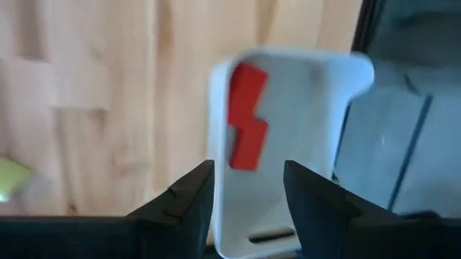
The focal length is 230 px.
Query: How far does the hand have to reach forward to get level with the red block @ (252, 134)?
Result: about 0.147 metres
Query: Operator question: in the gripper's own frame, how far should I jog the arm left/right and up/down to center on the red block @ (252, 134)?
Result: right by 0.012 metres / down by 0.036 metres
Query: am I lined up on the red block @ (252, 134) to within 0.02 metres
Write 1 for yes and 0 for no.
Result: 0
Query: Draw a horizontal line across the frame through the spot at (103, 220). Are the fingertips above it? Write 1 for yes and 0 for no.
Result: 1
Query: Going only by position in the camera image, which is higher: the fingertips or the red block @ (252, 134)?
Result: the red block @ (252, 134)
